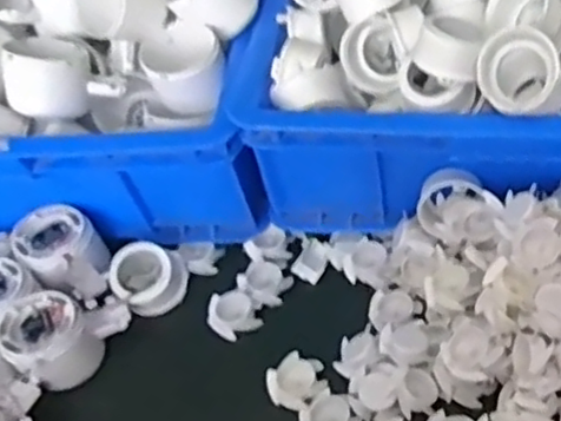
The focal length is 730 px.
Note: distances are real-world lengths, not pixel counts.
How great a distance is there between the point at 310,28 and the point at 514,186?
20.9 cm

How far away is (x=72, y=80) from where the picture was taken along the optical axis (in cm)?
61.0

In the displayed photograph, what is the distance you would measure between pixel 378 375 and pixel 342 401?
0.031 m

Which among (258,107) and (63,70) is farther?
(63,70)

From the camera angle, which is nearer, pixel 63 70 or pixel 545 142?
pixel 545 142

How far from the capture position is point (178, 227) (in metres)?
0.634

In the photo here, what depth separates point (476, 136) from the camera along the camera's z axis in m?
0.496

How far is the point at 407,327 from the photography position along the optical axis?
512mm

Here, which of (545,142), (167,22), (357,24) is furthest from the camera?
(167,22)

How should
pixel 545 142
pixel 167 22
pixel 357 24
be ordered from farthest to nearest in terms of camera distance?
pixel 167 22 → pixel 357 24 → pixel 545 142

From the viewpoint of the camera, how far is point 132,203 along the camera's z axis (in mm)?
621

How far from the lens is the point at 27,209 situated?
63.8 centimetres

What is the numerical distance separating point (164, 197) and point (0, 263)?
0.126 meters

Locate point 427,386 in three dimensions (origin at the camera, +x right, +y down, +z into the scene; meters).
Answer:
(0.102, 0.122, 0.488)

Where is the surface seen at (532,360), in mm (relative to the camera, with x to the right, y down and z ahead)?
(158, 94, 430)

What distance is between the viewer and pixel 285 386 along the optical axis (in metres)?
0.528

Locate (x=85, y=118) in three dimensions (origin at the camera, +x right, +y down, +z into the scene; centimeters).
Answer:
(-14.4, -6.9, 64.1)

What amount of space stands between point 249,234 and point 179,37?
16.3 cm

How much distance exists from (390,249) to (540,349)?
6.24 inches

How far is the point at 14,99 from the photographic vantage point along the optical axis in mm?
615

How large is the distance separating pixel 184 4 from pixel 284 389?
29.9 cm

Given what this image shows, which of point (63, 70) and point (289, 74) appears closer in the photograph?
point (289, 74)

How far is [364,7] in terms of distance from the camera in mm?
537
